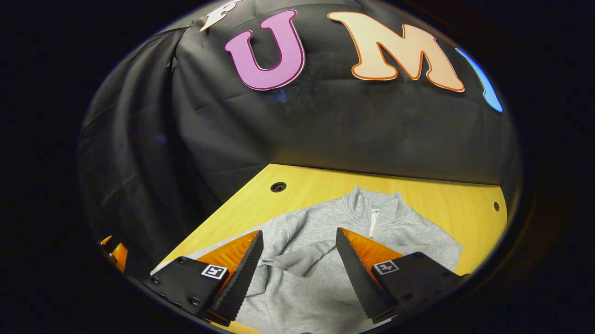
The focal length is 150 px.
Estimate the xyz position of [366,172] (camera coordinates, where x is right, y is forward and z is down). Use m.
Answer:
(0.232, 0.478, 0.006)

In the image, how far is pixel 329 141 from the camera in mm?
461

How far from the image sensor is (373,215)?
0.319 m

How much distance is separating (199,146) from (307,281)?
74.5 centimetres

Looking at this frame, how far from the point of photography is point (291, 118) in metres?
0.453

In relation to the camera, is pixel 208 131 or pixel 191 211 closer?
pixel 208 131

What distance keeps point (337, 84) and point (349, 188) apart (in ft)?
1.140

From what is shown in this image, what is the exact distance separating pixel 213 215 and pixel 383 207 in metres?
0.494

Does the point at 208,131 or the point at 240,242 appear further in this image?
the point at 208,131

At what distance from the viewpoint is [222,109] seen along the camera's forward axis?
501 mm

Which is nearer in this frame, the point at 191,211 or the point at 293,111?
the point at 293,111

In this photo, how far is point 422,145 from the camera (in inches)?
12.58

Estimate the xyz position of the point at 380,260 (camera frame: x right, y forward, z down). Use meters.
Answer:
(0.058, 0.075, 0.072)

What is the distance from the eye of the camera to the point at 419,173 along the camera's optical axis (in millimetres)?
373

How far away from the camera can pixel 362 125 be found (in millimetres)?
381

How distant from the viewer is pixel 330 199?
0.414 meters

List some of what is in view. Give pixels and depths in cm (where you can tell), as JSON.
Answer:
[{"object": "worktop", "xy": [446, 204]}, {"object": "booth wall", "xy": [325, 125], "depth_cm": 42.8}, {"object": "garment", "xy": [320, 260], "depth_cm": 24.5}]

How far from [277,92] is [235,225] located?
0.463 meters
